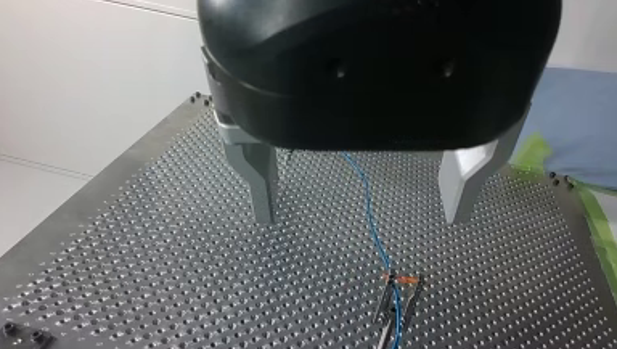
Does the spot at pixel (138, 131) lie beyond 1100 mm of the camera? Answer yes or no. yes
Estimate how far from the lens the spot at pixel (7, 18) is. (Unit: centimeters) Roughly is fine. around 162 cm
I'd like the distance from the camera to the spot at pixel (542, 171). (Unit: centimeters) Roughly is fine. around 101 cm
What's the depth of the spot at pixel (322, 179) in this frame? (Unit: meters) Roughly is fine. around 0.85 m
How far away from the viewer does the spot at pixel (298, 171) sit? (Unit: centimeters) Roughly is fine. around 87 cm
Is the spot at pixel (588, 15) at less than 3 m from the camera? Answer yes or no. yes
